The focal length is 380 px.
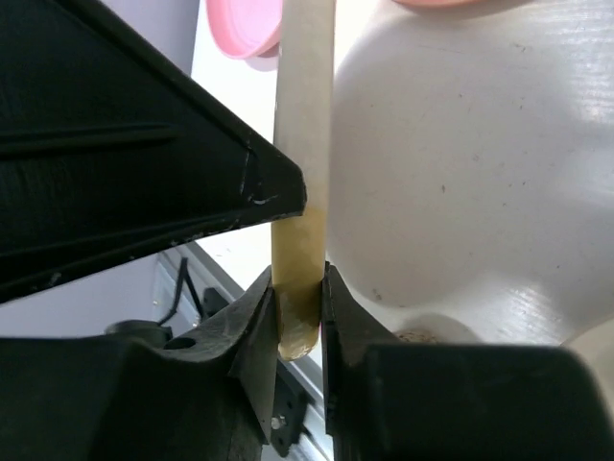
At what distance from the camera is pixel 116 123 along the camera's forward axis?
73 mm

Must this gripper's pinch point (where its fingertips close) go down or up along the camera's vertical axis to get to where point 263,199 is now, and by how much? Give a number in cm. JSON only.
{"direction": "up", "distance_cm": 2.6}

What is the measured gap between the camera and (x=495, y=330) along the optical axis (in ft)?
0.624

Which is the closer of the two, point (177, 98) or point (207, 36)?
point (177, 98)

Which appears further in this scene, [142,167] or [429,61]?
[429,61]

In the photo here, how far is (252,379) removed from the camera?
0.244ft

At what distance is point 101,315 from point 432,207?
0.568 metres

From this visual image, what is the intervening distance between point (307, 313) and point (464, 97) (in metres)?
0.152

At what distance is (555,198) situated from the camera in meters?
0.169

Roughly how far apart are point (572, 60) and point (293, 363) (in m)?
0.285

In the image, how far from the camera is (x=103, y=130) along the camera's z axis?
0.236ft

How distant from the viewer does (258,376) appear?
82 millimetres

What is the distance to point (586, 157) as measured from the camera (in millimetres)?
159

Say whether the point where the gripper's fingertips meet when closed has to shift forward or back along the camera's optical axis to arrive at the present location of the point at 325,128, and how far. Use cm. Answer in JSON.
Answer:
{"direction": "back", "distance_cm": 4.4}

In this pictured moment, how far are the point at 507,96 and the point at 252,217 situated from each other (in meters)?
0.156

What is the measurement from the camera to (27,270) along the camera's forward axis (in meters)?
0.065

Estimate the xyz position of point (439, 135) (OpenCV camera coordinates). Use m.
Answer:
(0.071, -0.053, 0.213)

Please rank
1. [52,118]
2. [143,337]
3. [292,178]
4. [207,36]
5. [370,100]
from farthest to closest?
[207,36]
[143,337]
[370,100]
[292,178]
[52,118]

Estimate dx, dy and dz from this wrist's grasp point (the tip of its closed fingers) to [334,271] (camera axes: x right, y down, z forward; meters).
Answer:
(0.012, -0.003, -0.013)

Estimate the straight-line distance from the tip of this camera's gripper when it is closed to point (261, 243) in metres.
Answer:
0.224

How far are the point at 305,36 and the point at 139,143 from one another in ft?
0.183

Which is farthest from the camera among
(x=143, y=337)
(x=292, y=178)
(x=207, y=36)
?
(x=207, y=36)

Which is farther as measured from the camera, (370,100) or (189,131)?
(370,100)

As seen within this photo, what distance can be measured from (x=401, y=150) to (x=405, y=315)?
0.336ft

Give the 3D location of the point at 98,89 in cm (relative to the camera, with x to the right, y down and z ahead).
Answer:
(-4.1, -2.6, 7.0)

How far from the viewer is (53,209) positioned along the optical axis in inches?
2.77

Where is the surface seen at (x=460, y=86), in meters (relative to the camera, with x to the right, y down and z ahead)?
(0.080, -0.077, 0.203)
